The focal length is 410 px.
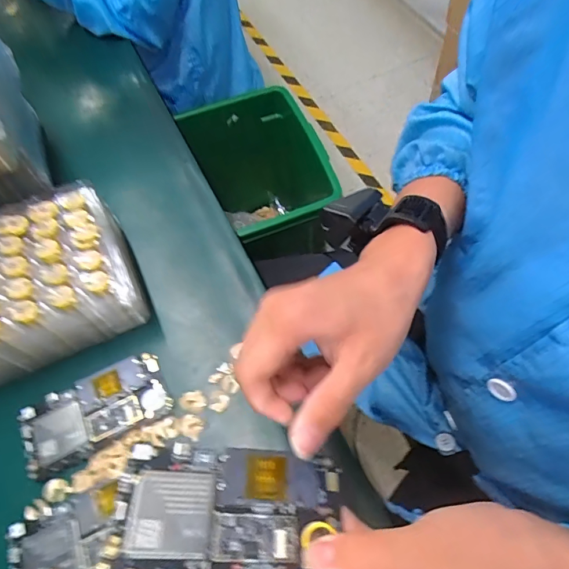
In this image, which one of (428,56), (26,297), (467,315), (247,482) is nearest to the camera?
(247,482)

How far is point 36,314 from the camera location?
0.353 meters

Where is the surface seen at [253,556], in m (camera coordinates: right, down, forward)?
(-0.016, 0.144, 0.213)

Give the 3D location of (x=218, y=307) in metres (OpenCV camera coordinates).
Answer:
(-0.067, 0.024, 0.424)

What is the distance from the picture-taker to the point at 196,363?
1.302 ft

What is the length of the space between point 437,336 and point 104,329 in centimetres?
31.1

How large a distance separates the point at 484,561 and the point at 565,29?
0.272 metres

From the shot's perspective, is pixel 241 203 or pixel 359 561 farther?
pixel 241 203

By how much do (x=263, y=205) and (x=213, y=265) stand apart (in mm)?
615

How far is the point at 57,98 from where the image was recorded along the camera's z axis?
0.685 meters

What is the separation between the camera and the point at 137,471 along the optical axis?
0.228 m

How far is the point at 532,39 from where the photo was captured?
238 millimetres

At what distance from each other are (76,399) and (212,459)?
197 millimetres

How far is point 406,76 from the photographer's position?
1.673 m

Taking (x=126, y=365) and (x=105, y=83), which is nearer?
(x=126, y=365)

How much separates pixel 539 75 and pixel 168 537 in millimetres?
324

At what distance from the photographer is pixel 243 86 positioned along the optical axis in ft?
3.422

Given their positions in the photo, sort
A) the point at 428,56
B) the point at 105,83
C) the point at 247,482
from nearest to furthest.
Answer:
the point at 247,482 → the point at 105,83 → the point at 428,56

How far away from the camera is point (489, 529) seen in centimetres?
20.0

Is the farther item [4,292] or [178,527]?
[4,292]

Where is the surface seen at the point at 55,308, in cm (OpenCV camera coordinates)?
(-19.6, 2.1, 35.8)

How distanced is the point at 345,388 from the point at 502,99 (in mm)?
213

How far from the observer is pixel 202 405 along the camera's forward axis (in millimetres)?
373
